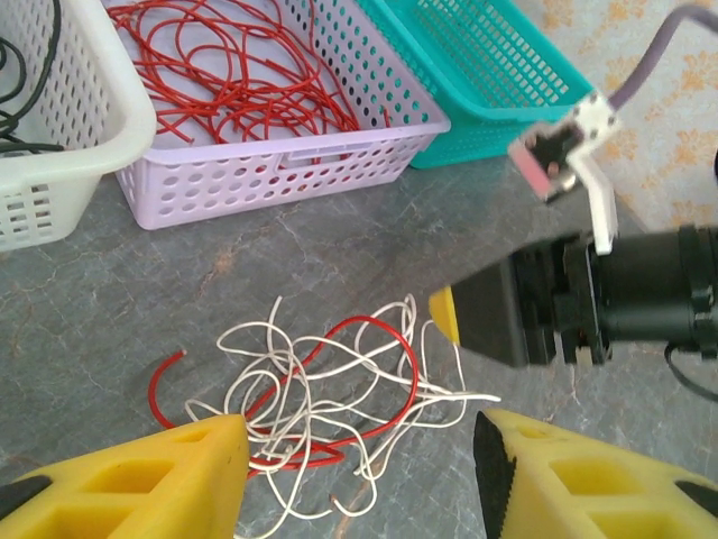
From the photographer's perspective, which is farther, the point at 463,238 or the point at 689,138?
the point at 689,138

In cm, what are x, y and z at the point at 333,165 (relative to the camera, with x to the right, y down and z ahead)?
(-1.5, -7.9, 33.3)

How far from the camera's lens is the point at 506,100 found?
558mm

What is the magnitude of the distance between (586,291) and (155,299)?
239mm

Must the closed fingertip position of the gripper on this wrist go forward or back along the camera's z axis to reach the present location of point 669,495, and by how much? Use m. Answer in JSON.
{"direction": "back", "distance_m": 0.035}

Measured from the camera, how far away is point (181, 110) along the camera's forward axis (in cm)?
35.2

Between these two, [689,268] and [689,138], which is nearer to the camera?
[689,268]

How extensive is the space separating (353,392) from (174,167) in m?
0.177

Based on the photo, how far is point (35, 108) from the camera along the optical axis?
10.90 inches

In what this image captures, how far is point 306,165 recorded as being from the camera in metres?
0.313

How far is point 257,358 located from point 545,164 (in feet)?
0.657

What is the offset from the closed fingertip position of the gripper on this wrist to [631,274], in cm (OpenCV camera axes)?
(13.1, -3.3, 11.6)

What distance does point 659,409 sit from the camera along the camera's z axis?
412 millimetres

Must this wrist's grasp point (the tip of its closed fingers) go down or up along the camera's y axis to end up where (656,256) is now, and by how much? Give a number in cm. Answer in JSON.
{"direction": "up", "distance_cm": 4.1}

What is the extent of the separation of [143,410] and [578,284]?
0.230m

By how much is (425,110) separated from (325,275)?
168mm

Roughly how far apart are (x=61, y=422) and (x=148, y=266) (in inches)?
3.98

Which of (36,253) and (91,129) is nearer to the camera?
(91,129)

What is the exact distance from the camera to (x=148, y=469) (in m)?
0.072

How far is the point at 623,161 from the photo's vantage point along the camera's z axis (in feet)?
2.123

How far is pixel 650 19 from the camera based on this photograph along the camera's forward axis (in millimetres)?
581

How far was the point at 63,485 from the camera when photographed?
6.3 cm

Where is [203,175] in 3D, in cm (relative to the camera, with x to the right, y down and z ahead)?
(-9.0, -5.7, 26.4)

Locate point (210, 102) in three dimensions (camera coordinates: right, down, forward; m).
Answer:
(-0.117, -0.137, 0.359)

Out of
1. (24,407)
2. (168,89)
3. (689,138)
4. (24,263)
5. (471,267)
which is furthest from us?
(689,138)

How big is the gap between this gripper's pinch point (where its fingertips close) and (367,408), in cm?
20.5

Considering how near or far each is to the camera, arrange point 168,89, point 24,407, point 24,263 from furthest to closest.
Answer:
1. point 168,89
2. point 24,263
3. point 24,407
